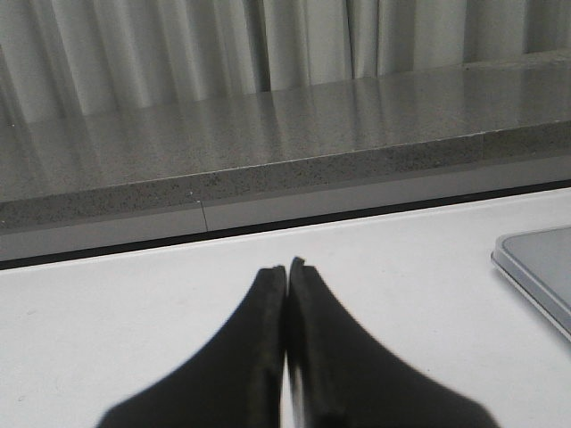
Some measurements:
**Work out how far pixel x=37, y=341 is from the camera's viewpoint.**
From the lens, pixel x=37, y=341 is about 17.2 inches away.

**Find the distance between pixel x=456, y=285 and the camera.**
From the lens, pixel x=456, y=285 is about 17.0 inches away.

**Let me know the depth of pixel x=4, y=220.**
From the lens, pixel x=4, y=220 is about 22.3 inches away.

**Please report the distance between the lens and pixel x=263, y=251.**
Pixel x=263, y=251 lies at roughly 21.3 inches from the camera.

